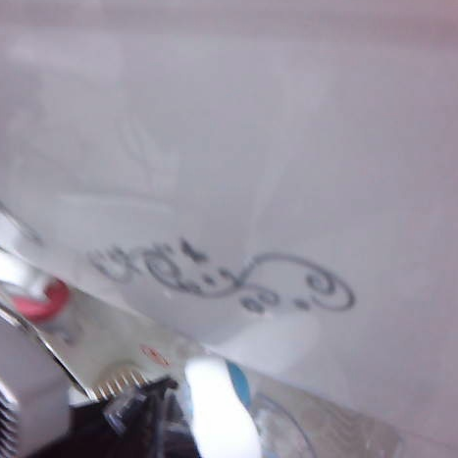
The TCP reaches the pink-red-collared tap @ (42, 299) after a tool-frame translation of 2.7 in left, 2.4 in down and 3.9 in forward.
